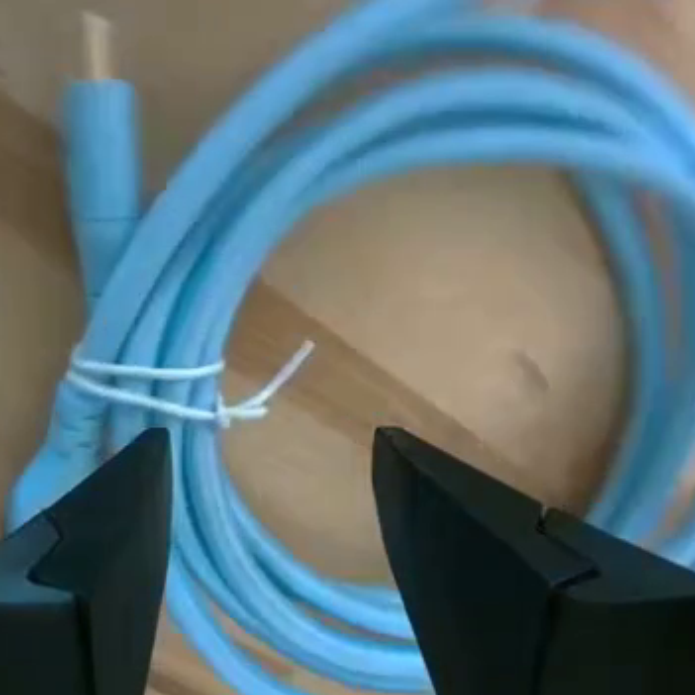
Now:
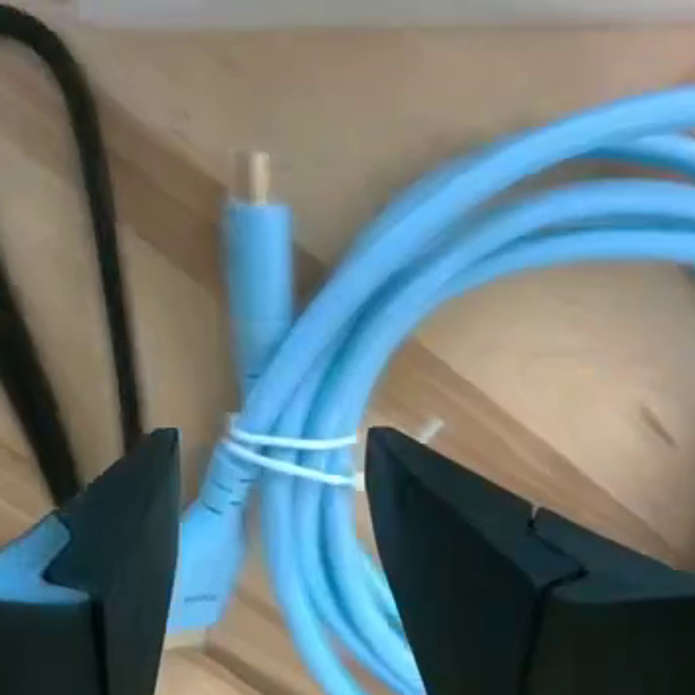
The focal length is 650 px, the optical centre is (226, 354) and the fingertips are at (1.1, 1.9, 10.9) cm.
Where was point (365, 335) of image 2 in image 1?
[223, 250]
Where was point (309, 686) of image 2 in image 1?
[204, 674]
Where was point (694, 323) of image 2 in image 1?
[557, 243]
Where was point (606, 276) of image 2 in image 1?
[466, 183]
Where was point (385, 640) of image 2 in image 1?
[272, 606]
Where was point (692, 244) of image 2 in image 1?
[553, 143]
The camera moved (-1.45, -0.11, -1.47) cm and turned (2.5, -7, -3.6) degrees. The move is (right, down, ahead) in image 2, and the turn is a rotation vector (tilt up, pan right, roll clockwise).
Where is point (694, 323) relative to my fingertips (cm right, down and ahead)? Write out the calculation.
Match in image 1: (557, 243)
Lens distortion: too large to triangulate
Estimated depth ≈ 13.9 cm
Right of the camera ≈ 10.2 cm
Down from the camera ≈ -0.7 cm
From the fingertips = (right, down, depth) − fingertips = (10.2, -0.7, 13.9) − (1.1, 1.9, 10.9) = (9.1, -2.6, 3.0) cm
Between the fingers? no
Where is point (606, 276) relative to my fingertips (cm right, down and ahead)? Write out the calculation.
Match in image 1: (466, 183)
Lens distortion: too large to triangulate
Estimated depth ≈ 13.6 cm
Right of the camera ≈ 8.1 cm
Down from the camera ≈ -1.7 cm
From the fingertips = (right, down, depth) − fingertips = (8.1, -1.7, 13.6) − (1.1, 1.9, 10.9) = (7.0, -3.6, 2.7) cm
Between the fingers? no
